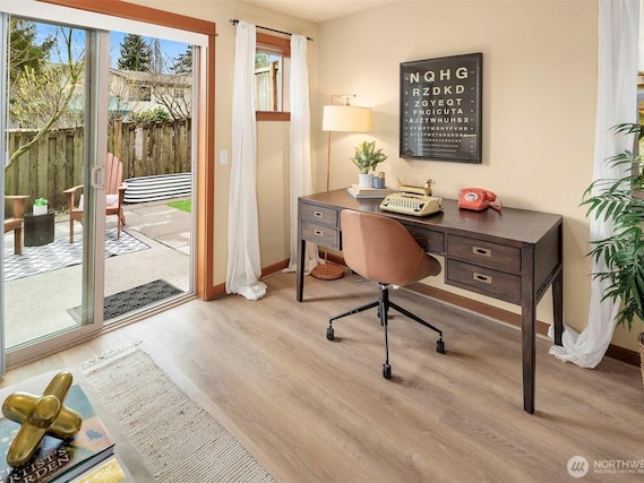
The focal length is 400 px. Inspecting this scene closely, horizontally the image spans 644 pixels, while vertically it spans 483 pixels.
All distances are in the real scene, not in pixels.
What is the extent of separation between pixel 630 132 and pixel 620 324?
3.42 feet

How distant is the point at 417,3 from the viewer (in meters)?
3.14

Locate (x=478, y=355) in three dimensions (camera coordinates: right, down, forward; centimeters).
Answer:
(98, 72, 253)

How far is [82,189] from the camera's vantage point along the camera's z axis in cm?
249

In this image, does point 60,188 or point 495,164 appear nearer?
point 60,188

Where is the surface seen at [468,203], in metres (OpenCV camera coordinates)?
(0.97, -0.26, 2.70)

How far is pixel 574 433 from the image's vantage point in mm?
1878

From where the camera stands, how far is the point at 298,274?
3.24 m

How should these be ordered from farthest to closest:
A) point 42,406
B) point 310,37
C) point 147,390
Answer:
point 310,37 → point 147,390 → point 42,406

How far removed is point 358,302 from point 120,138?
309cm

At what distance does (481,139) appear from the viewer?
2915 millimetres

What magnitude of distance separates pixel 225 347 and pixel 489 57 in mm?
2663

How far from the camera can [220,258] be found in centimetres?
333

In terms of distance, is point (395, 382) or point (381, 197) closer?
point (395, 382)

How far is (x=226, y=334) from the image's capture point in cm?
272

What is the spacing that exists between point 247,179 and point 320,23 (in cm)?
181

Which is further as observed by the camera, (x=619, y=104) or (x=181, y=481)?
(x=619, y=104)

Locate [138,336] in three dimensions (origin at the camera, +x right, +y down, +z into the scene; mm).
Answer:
(-1241, 643, 2651)

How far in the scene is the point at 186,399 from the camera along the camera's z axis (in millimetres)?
2034

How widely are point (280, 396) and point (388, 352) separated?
30.7 inches

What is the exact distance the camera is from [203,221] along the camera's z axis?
3186mm

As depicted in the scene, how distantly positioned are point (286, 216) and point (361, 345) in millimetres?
1748

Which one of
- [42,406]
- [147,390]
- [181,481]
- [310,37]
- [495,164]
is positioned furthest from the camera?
[310,37]
